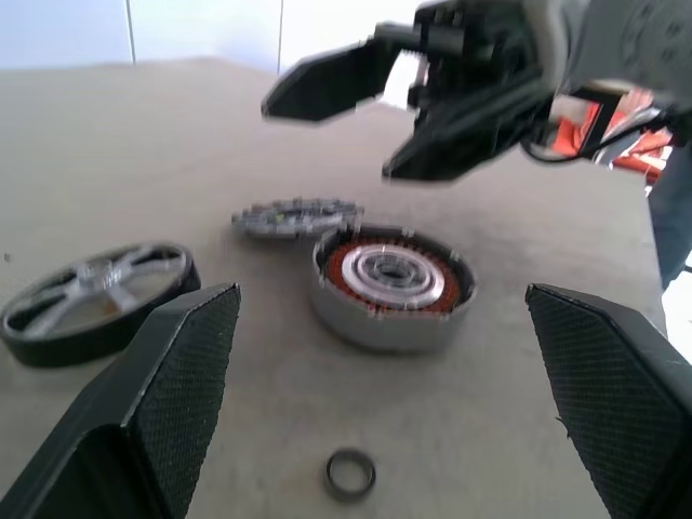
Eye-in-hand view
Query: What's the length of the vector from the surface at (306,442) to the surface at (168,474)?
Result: 0.118 m
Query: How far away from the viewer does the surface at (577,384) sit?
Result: 0.082 m
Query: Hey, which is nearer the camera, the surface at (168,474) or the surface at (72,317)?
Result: the surface at (168,474)
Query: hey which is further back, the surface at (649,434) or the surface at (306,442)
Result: the surface at (306,442)
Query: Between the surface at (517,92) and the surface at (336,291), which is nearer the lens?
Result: the surface at (517,92)
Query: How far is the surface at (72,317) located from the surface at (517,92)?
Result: 0.218 m
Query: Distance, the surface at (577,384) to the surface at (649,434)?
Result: 0.019 m
